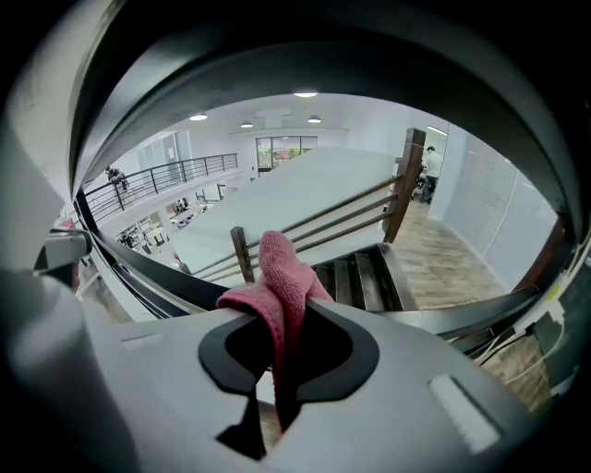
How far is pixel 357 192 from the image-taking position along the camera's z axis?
1.264 metres

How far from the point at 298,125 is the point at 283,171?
5.366 metres

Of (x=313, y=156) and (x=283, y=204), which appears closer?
(x=313, y=156)

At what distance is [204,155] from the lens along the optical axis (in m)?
4.826

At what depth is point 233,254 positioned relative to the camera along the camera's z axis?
2053mm

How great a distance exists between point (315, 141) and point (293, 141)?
106.9 centimetres

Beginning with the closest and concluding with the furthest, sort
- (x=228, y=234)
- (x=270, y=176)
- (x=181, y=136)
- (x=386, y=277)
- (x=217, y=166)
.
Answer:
(x=386, y=277) → (x=270, y=176) → (x=228, y=234) → (x=181, y=136) → (x=217, y=166)

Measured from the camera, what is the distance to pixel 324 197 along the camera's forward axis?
136.9 cm

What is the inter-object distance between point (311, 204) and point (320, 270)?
29.97 inches

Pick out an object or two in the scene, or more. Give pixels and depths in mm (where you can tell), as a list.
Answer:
- handrail [345, 202]: 1310 mm
- pink cloth [279, 282]

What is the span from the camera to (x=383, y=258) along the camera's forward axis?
1147 mm

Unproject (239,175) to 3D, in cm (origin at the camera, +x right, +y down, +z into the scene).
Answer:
(-292.9, -298.1, 688.0)

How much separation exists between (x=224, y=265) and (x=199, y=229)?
2.499 feet

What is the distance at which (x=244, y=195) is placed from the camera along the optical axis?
1566 mm

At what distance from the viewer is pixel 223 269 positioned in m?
2.256

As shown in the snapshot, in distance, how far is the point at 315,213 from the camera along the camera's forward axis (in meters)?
1.468

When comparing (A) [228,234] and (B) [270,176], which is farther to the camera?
(A) [228,234]

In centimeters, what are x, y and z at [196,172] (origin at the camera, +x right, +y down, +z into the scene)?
(-382.0, -231.2, 452.0)
